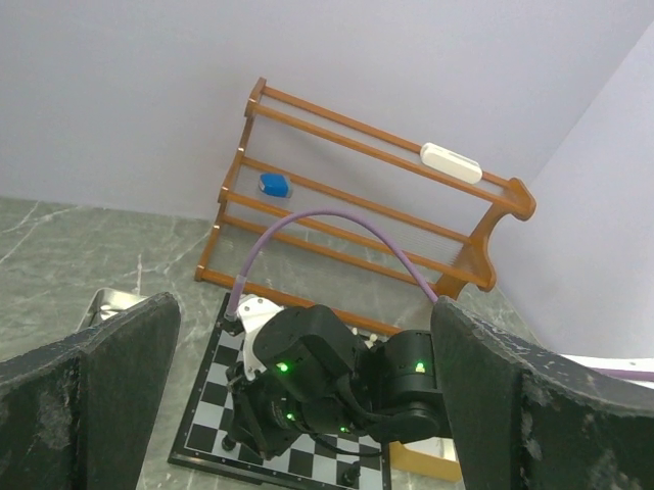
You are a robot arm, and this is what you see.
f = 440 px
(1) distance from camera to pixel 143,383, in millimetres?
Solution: I'd estimate 118 mm.
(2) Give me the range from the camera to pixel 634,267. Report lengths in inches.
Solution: 34.4 in.
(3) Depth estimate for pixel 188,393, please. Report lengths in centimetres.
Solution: It's about 58.1 cm away.
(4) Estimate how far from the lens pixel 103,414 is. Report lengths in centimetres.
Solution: It's 9.7 cm away.
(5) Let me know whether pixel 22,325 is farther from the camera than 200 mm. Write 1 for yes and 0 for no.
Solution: 1
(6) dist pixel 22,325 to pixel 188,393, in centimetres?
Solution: Approximately 23.5 cm.
